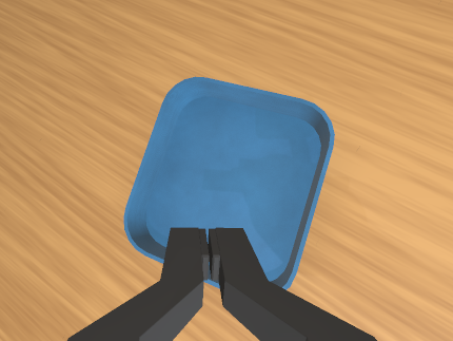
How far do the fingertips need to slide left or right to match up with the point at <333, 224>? right 13.0 cm
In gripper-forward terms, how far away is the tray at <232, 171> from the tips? 18.9 cm
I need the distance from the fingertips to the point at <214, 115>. 22.6 cm
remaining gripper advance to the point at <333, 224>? 14.3 cm
